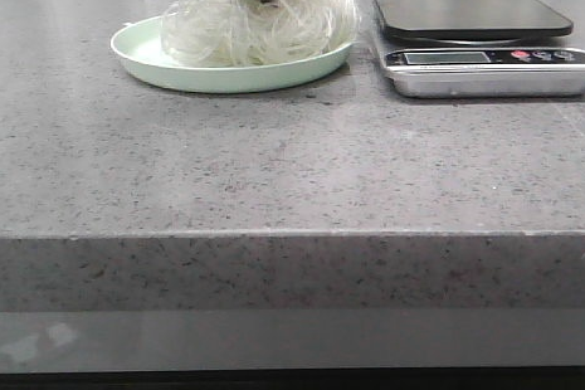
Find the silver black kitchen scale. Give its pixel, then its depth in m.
(476, 43), 0.433 m
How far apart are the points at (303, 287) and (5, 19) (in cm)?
81.1
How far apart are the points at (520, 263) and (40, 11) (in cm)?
90.6
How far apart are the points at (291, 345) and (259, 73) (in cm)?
17.5
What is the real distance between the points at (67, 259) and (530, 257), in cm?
19.7
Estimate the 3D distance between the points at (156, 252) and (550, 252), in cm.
16.7
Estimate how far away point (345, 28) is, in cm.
45.7
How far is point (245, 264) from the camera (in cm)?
26.4
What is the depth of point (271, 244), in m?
0.261
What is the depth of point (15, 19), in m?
0.894
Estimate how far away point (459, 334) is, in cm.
30.3
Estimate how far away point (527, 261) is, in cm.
26.5
